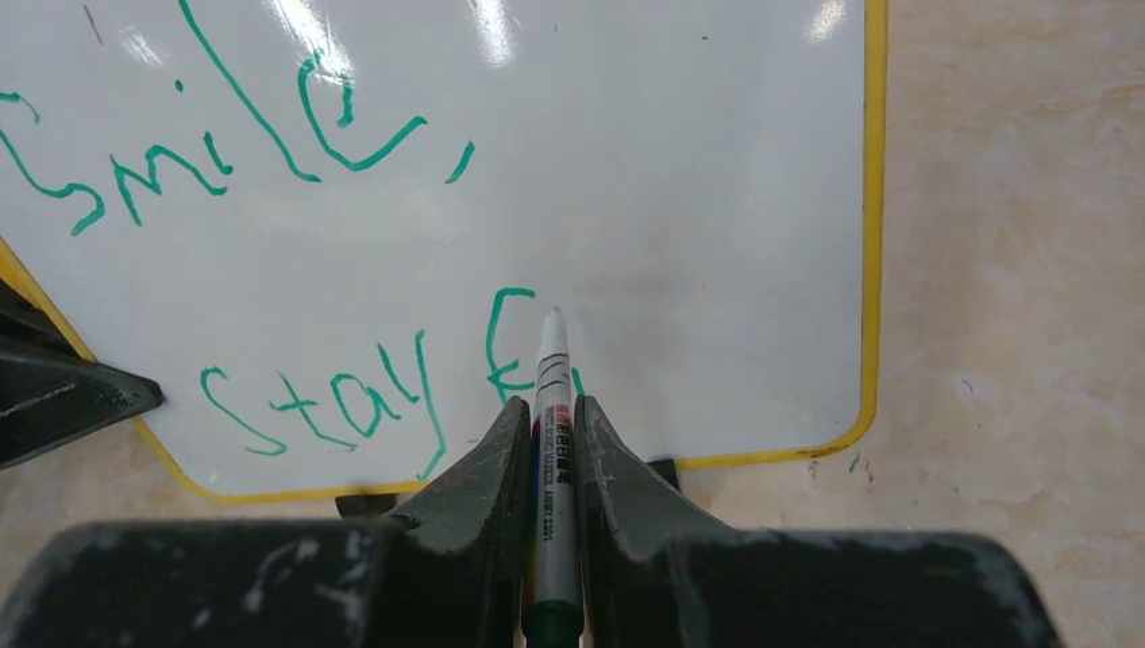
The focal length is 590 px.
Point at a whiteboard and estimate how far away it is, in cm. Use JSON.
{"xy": [323, 182], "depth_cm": 21.6}
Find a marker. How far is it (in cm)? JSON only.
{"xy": [554, 614], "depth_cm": 8.6}
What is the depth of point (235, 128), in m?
0.21
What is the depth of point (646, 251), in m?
0.21
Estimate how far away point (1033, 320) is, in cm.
27.6
